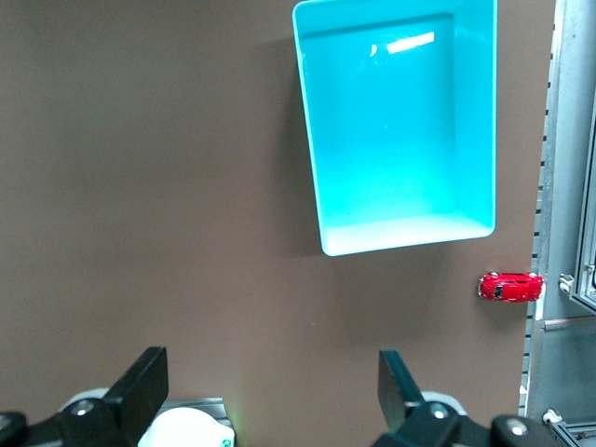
**To push the toy off the farther of the photo's left and right edges, which side of it do I poke, right or left?**
right

**A card covers exactly one half of the image, right or left. Which half must it be if the toy is showing?**
left

